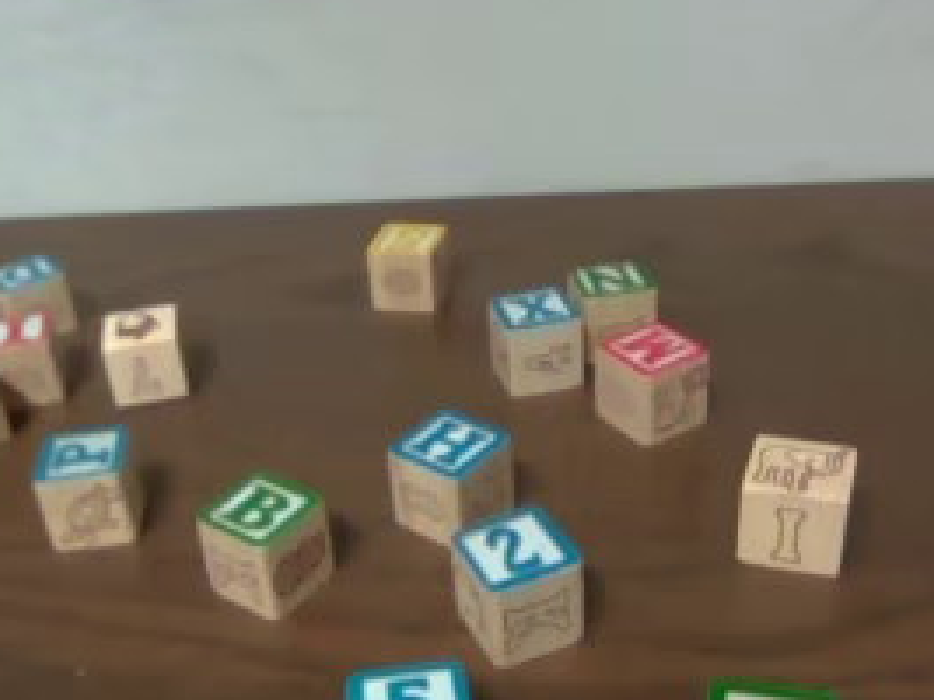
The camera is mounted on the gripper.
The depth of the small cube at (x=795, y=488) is 13.0 in.
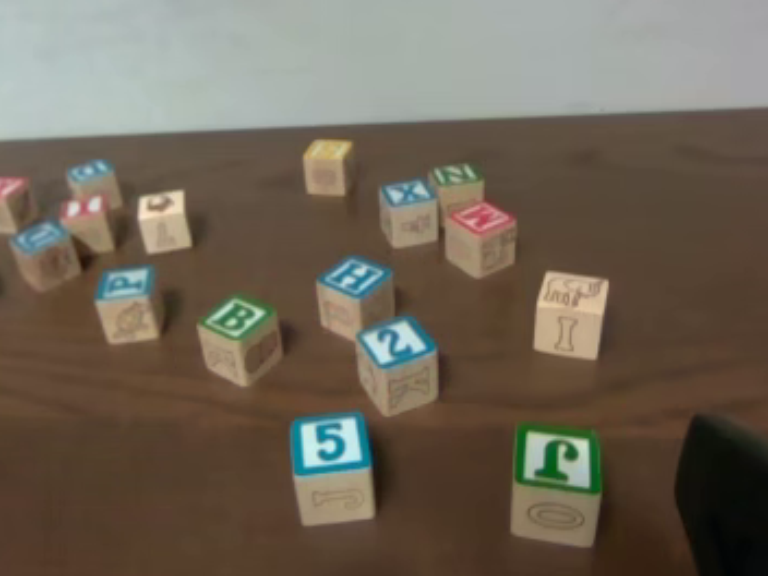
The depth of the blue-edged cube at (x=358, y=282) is 14.3 in.
